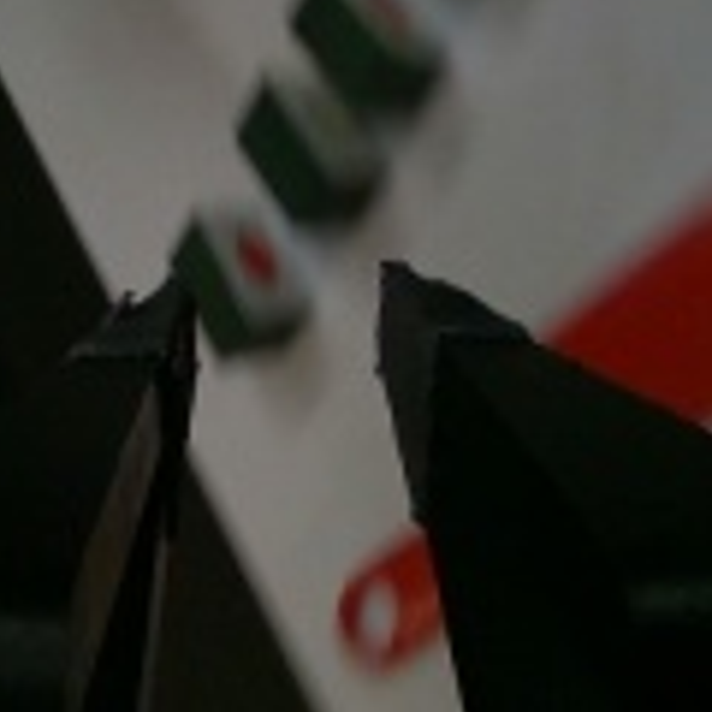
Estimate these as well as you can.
Input: Camera-wise, point (430, 68) or point (418, 418), which is closer?
Output: point (418, 418)
Input: Okay, point (335, 323) versus point (50, 68): which one's closer to the camera?
Output: point (335, 323)
Input: What's the z-distance of point (388, 501) from the camera?
Output: approx. 32.0 cm
